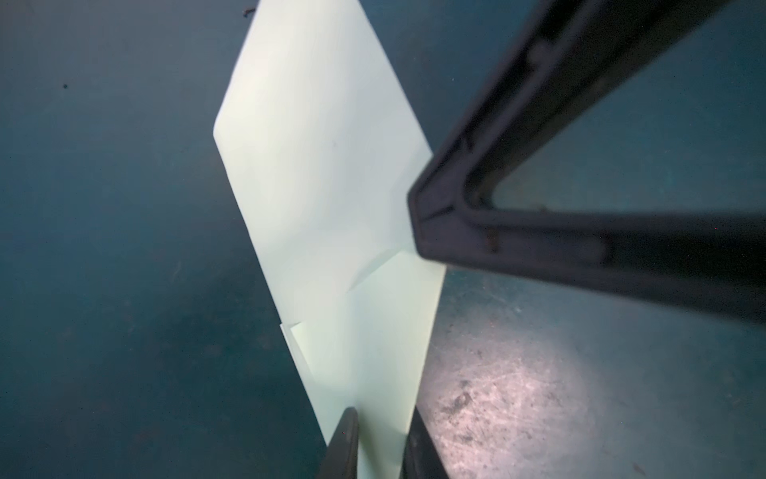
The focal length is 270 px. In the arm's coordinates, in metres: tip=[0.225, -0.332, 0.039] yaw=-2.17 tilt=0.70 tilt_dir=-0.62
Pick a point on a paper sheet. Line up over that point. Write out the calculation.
Paper sheet: at (323, 147)
Where the gripper would land: (375, 385)
Error right in the picture ~ -0.025 m
Error up in the picture ~ 0.106 m
Picture right, in the arm's axes = (cos(yaw), sin(yaw)) = (cos(-2.17), sin(-2.17)) = (-0.564, -0.826)
Picture up, in the arm's axes = (-sin(yaw), cos(yaw)) = (0.826, -0.564)
Move = error right * picture right + error up * picture up = -0.025 * (-0.564, -0.826) + 0.106 * (0.826, -0.564) = (0.102, -0.039) m
Target = tip + move = (0.225, -0.332) + (0.102, -0.039) = (0.327, -0.371) m
Length of the move = sqrt(0.102**2 + (-0.039)**2) = 0.109 m
Lined up to begin with (within 0.02 m)? 0.109 >= 0.02, so no
